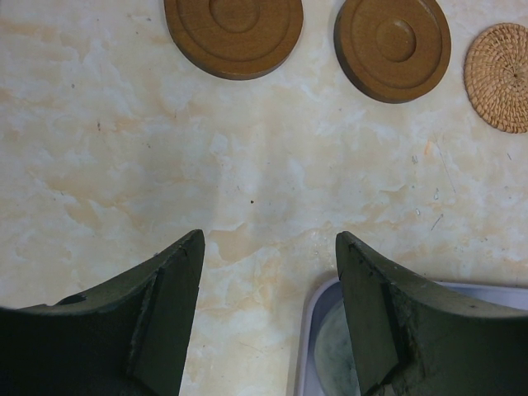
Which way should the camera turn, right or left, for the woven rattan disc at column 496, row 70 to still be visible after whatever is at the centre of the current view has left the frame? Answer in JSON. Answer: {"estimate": "right"}
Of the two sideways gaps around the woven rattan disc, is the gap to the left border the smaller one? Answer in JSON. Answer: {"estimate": "no"}
